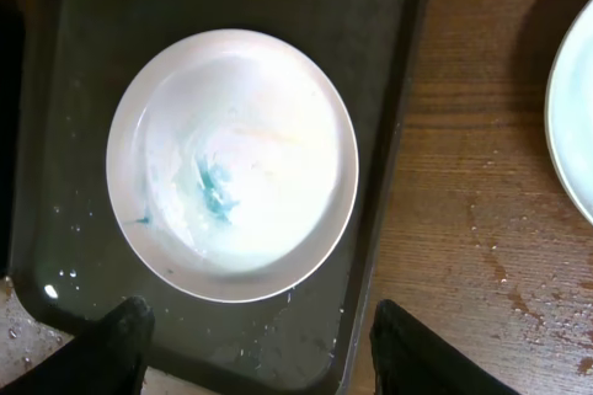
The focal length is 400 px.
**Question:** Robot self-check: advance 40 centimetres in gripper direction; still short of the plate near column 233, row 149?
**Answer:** No

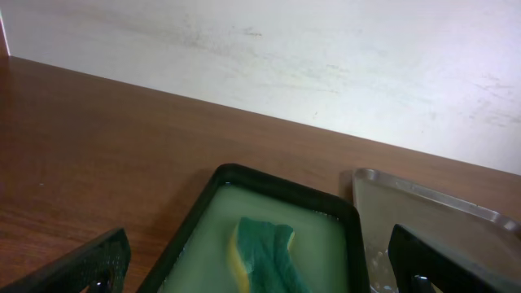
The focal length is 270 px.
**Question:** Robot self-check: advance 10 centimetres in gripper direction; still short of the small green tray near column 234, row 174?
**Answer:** Yes

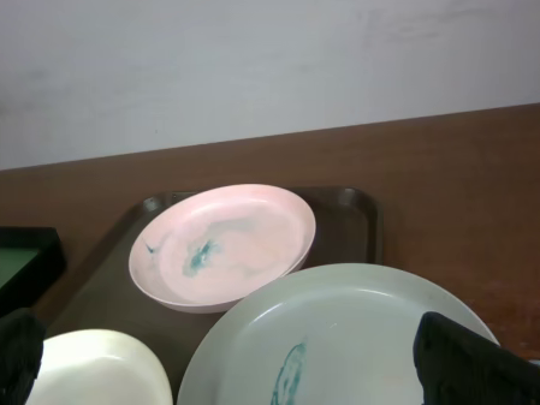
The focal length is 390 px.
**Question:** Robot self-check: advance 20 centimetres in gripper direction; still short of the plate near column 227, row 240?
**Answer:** Yes

